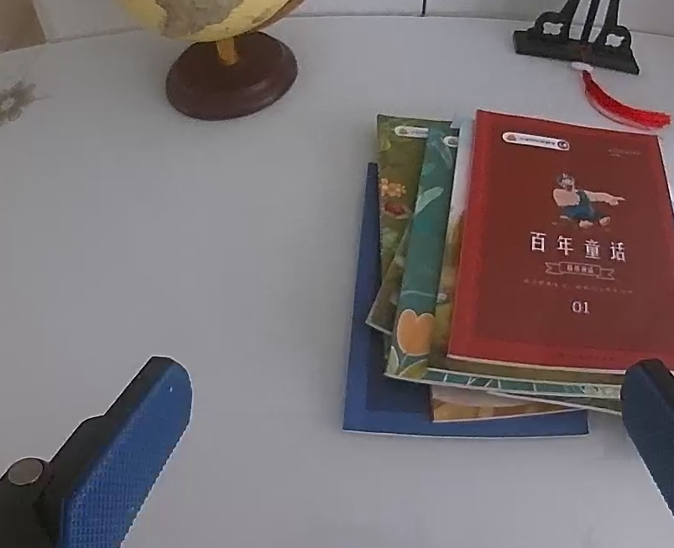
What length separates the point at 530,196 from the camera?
35.6cm

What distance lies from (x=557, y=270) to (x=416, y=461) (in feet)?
0.51

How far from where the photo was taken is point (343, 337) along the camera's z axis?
1.168ft

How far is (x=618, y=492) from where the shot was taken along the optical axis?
0.28 m

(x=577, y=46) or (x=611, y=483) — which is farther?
(x=577, y=46)

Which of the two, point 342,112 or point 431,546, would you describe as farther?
point 342,112

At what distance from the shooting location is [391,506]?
295mm

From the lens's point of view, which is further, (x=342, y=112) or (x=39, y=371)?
(x=342, y=112)

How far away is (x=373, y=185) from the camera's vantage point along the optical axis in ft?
1.37

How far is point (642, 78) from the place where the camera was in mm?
501

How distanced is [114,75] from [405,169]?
0.35m

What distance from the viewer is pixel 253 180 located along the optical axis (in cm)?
42.9

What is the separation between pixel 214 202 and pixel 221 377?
151 mm

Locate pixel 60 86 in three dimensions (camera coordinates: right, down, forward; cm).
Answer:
(-33.0, -20.3, 51.0)

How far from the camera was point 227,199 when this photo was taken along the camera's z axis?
419 mm

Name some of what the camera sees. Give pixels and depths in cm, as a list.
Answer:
- black stand (579,47): 50.2 cm
- dark blue book (367,393): 33.1 cm
- white table (73,242): 40.1 cm
- red book (566,246): 33.0 cm
- red tassel (617,99): 48.0 cm

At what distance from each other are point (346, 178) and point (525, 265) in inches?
6.83

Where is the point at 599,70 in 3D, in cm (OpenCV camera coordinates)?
(30.1, -23.1, 50.5)
